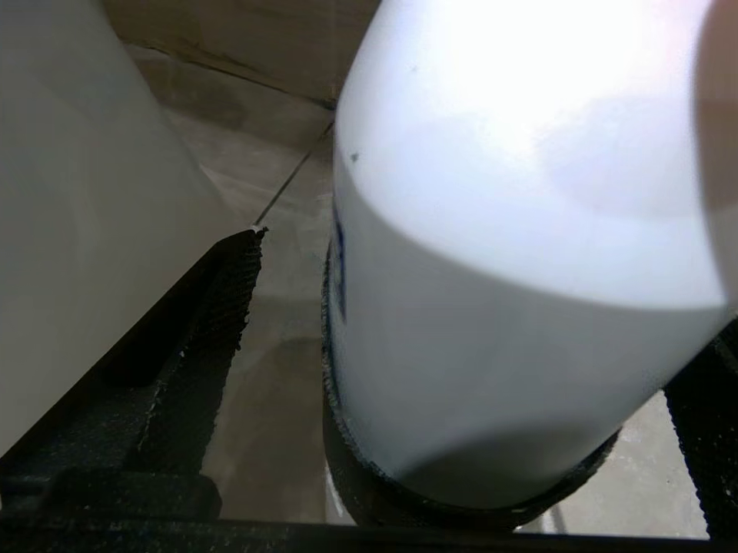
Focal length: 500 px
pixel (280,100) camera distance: 410 millimetres.
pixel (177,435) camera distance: 83 millimetres.
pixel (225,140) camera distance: 378 millimetres.
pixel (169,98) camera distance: 401 millimetres.
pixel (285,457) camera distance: 248 millimetres.
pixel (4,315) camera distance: 147 millimetres.
